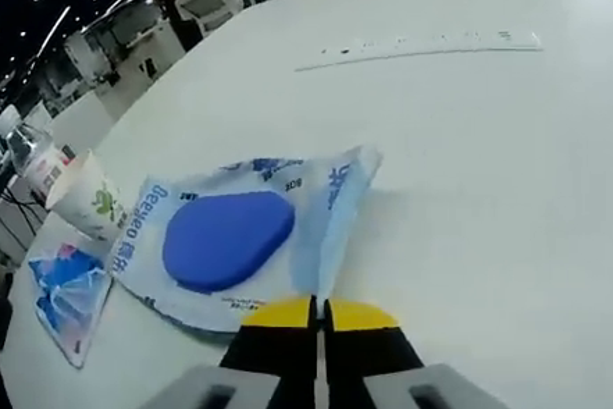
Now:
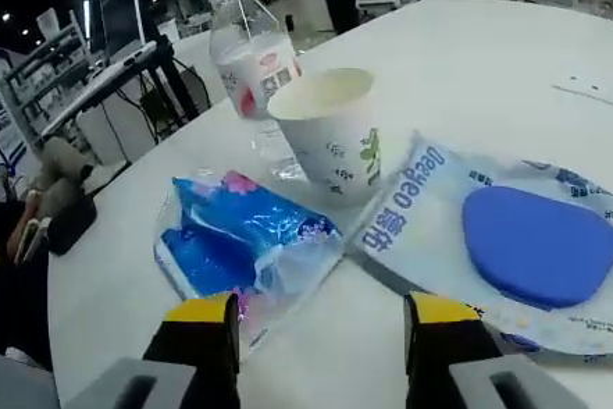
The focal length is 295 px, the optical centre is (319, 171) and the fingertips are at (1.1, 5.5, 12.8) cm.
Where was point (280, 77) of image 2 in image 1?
[53, 174]
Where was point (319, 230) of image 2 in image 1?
[98, 269]
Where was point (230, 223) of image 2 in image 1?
[59, 282]
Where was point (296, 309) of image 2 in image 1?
[97, 325]
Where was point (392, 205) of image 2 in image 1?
[126, 238]
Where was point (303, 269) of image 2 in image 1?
[88, 298]
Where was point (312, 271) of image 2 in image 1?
[93, 298]
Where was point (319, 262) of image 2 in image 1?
[96, 291]
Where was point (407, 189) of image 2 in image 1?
[135, 224]
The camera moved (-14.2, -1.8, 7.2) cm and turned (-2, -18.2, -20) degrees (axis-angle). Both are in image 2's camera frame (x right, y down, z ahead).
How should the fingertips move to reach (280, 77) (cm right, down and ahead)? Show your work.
Same point in image 1: (53, 174)
Lens distortion: too large to triangulate
Estimated depth ≈ 19.7 cm
Right of the camera ≈ -2.8 cm
Down from the camera ≈ -6.6 cm
Offset = (right, down, depth) - fingertips = (-2.8, -6.6, 19.7) - (1.1, 5.5, 12.8) = (-3.9, -12.1, 6.9) cm
Between the fingers? no
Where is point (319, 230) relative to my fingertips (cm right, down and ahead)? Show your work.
Same point in image 1: (98, 269)
Lens distortion: too large to triangulate
Estimated depth ≈ 17.4 cm
Right of the camera = (x - centre x) × depth / focal length = (319 - 319) × 17.4 / 295 = 0.0 cm
Down from the camera = (y - centre y) × depth / focal length = (230 - 171) × 17.4 / 295 = 3.5 cm
Offset = (right, down, depth) - fingertips = (0.0, 3.5, 17.4) - (1.1, 5.5, 12.8) = (-1.1, -2.0, 4.6) cm
Between the fingers? no
